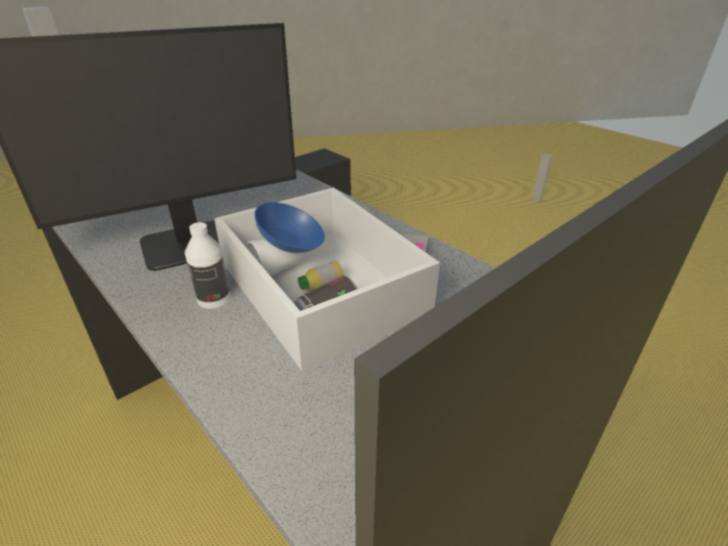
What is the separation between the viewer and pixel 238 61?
995 mm

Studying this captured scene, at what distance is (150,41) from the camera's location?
903mm

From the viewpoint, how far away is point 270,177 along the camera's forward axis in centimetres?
116.6

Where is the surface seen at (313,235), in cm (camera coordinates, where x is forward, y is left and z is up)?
(103.2, 11.1, 8.3)

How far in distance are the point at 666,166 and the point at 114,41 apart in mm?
932

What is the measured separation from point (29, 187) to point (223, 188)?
0.381 meters

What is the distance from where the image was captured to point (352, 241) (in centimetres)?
113.3

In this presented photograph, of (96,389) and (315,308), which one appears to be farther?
(96,389)

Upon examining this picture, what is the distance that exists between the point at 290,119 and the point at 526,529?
0.998m

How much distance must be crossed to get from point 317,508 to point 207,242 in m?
0.518

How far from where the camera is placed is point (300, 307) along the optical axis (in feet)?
2.814

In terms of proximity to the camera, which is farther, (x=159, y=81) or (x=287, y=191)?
(x=287, y=191)

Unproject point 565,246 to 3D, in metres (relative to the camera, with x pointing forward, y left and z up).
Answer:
(0.360, -0.155, 0.021)

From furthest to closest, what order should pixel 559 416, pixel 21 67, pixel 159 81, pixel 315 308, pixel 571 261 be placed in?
pixel 159 81
pixel 21 67
pixel 315 308
pixel 559 416
pixel 571 261

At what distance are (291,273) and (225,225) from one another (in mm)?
178

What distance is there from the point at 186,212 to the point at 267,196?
0.319 m

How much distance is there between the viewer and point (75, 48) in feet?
2.805

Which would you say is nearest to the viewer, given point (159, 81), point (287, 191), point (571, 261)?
point (571, 261)

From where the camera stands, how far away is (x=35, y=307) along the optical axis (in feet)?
7.687

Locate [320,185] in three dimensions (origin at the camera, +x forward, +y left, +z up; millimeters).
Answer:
(1460, 135, 274)

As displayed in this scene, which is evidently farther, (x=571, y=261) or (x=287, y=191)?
(x=287, y=191)

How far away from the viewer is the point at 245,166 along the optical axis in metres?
1.120

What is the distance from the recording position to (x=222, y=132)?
41.50 inches
